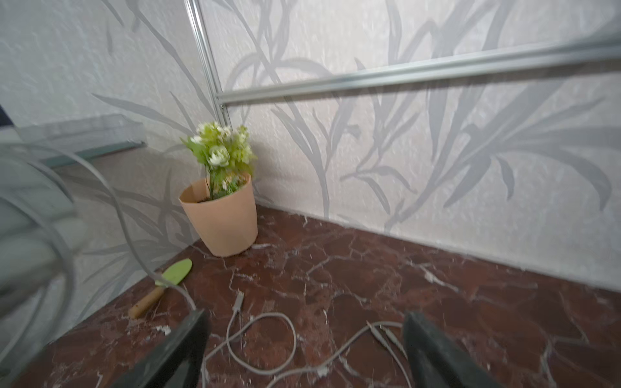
Of the two, the spot at pixel (353, 318) and the spot at pixel (60, 278), the farther is the spot at pixel (60, 278).
In this photo, of the spot at pixel (287, 121) and the spot at pixel (406, 93), the one closer to the camera is the spot at pixel (406, 93).
The range from the camera to the spot at pixel (99, 80) is 55 centimeters.
Seen from the camera, the spot at pixel (362, 23) lies at a depth of 48 centimeters.
